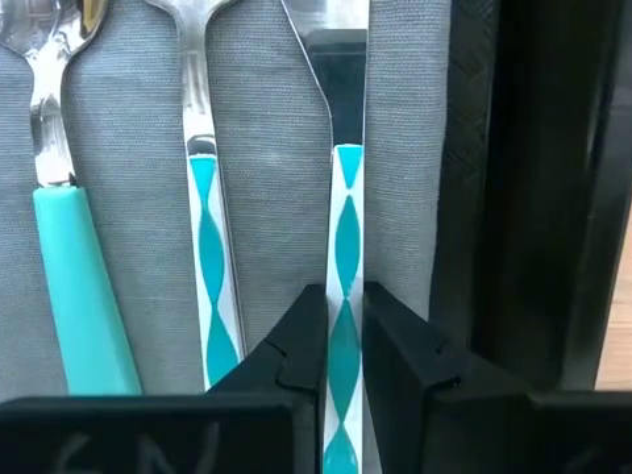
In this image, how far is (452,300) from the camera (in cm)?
10.5

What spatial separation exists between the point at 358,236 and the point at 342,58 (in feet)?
0.125

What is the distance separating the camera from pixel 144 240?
0.103 metres

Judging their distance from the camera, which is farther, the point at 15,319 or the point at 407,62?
the point at 15,319

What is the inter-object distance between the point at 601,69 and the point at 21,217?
0.429ft

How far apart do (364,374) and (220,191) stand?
53 mm

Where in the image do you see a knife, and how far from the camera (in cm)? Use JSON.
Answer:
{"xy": [340, 79], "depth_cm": 9.0}

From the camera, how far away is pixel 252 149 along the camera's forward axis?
3.73 inches

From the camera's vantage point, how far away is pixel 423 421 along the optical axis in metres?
0.066

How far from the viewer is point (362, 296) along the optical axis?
102 mm

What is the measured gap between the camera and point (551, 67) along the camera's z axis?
0.274ft

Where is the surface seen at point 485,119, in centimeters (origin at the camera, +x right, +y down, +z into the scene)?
(3.6, -2.5, 9.1)

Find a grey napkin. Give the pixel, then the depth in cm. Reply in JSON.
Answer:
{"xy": [261, 157], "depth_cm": 9.5}

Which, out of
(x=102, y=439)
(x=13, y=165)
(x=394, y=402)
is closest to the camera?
(x=102, y=439)

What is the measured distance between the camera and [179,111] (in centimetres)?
9.3

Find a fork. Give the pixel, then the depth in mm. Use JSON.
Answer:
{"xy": [208, 198], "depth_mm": 96}

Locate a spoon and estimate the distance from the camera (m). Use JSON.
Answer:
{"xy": [63, 198], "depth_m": 0.097}

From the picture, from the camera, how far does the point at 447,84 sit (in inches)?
3.55

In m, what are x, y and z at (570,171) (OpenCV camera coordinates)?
(0.052, -0.013, 0.087)

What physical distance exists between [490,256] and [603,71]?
4.3 cm

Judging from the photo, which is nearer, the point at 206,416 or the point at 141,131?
the point at 206,416
